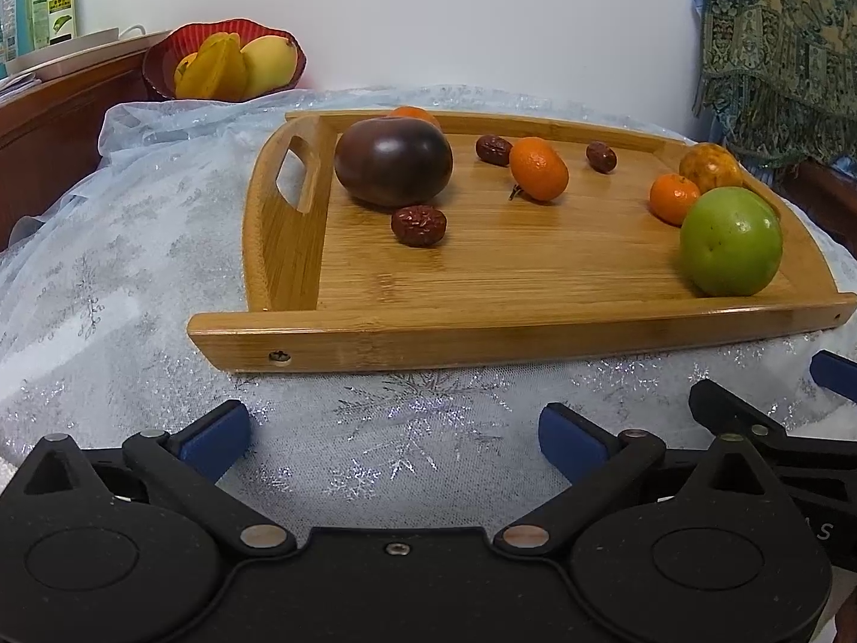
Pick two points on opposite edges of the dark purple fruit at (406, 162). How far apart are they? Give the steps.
Real span ~ 6.3 cm
Edges: (334, 162), (452, 162)
Apparent span = 452 - 334 = 118 px
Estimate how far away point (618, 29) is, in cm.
58.6
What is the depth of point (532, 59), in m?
0.627
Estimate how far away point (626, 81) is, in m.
0.640
